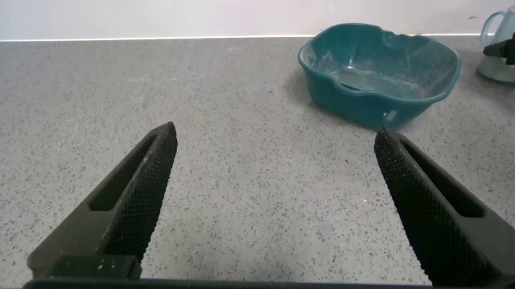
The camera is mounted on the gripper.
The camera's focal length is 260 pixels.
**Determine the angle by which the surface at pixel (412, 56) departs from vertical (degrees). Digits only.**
15

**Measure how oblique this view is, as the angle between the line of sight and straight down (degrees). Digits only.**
44

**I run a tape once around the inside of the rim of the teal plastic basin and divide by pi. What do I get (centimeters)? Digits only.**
19.9

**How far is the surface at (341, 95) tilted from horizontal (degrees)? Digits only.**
68

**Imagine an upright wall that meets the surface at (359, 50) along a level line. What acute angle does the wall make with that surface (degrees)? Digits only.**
19

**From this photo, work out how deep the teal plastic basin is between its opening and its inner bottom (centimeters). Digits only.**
7.1

